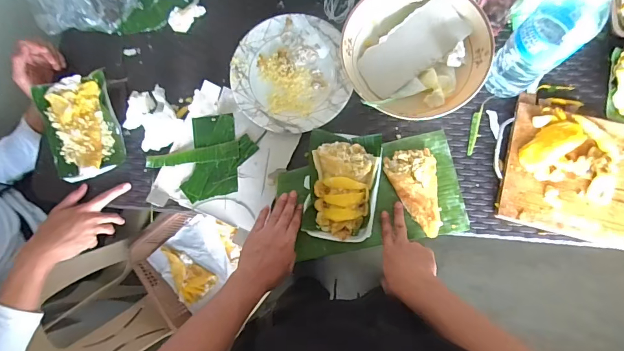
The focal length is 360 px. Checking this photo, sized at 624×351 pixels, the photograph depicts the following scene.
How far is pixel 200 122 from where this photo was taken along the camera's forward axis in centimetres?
65.2

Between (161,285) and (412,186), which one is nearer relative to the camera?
(412,186)

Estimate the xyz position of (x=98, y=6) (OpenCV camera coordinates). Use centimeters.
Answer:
(-39.6, -31.2, 66.5)

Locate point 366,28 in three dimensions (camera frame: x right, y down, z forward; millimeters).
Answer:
(95, -258, 633)

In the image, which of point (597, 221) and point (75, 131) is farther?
point (75, 131)

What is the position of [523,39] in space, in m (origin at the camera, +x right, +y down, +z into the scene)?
(0.285, -0.183, 0.485)

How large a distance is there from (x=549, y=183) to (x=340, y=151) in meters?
0.342

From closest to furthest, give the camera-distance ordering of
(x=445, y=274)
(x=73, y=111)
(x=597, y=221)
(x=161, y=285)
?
(x=597, y=221) < (x=73, y=111) < (x=161, y=285) < (x=445, y=274)

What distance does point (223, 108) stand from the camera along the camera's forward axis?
667 millimetres

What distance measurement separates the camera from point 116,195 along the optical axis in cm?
64.3

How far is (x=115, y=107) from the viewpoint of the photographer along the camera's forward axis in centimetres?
65.0

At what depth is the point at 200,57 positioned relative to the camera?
26.54 inches

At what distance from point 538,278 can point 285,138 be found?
1132mm

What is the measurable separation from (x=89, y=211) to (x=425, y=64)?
643 millimetres

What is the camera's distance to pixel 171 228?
3.051 ft

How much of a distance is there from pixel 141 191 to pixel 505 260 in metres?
1.219

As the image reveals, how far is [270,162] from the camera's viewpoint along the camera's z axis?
639 mm

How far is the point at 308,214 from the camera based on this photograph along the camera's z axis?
1.987 ft

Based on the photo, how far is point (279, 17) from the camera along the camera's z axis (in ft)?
2.139

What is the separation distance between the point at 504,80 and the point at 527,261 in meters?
0.928

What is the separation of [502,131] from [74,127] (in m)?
0.742

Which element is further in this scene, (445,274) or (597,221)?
(445,274)

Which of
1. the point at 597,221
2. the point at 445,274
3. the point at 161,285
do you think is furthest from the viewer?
the point at 445,274
